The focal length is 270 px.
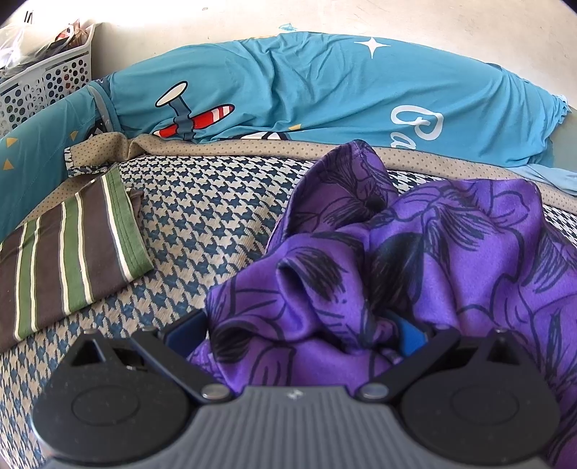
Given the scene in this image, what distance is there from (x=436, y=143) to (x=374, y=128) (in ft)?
0.300

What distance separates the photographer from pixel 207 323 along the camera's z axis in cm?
13.3

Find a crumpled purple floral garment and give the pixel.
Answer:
(415, 253)

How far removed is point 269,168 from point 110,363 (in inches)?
11.99

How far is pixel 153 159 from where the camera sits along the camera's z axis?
387 millimetres

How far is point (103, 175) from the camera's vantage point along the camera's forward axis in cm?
29.3

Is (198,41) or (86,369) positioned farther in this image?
(198,41)

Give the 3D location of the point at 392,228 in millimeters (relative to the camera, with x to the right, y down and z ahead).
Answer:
(54, -11, 142)

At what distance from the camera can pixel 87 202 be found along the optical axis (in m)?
0.273

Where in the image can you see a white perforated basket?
(40,87)

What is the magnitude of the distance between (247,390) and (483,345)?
7.9cm

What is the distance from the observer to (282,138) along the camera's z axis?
13.79 inches

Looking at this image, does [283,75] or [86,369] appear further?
[283,75]

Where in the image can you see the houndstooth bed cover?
(202, 224)

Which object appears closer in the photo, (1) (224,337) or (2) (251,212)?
(1) (224,337)

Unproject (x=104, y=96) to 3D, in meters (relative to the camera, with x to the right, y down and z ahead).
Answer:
(-0.374, -0.298, 0.363)

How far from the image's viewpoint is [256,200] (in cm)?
28.3

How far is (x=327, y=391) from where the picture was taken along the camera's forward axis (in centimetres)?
6.1

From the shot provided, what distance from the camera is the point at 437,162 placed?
31.5cm

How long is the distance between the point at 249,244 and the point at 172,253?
3.12 inches
